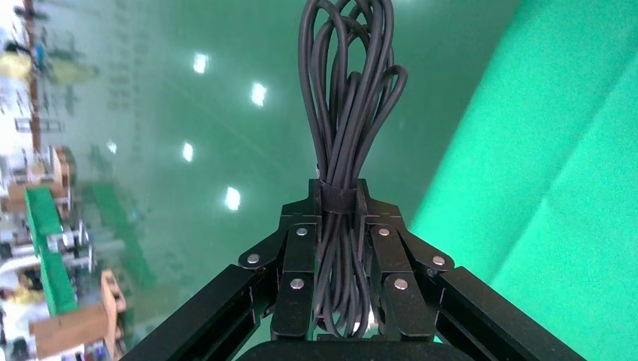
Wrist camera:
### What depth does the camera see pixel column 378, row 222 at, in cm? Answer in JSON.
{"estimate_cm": 13.0}

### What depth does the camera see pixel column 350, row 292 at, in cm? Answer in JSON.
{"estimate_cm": 15.8}

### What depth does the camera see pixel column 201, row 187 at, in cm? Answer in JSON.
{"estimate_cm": 81.5}

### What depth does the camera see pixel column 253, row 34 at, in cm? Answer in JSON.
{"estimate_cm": 60.2}

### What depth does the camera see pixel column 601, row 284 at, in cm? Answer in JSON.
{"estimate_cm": 31.9}

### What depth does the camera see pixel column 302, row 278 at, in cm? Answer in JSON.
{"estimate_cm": 9.7}

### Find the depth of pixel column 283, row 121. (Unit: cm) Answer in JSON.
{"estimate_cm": 58.0}

